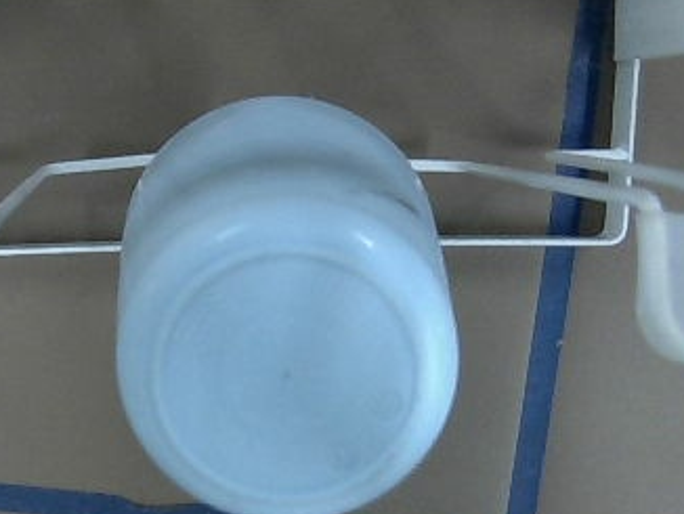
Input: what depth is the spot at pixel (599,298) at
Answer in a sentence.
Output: The distance between the lens and the spot at pixel (599,298) is 33.2 cm.
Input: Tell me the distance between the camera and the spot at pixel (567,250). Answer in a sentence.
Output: Relative to the camera, the spot at pixel (567,250) sits at a depth of 32.8 cm.
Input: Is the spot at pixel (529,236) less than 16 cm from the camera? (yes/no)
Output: No
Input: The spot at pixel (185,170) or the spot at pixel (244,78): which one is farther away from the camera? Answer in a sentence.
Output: Checking the spot at pixel (185,170) against the spot at pixel (244,78), the farther from the camera turns out to be the spot at pixel (244,78).
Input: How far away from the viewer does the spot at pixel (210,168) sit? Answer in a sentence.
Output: The distance between the camera and the spot at pixel (210,168) comes out to 18.0 cm.
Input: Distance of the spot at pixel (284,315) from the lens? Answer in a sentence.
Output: From the lens, the spot at pixel (284,315) is about 15.7 cm away.
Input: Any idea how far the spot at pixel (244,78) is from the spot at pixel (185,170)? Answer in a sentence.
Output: The distance from the spot at pixel (244,78) to the spot at pixel (185,170) is 12.6 cm.
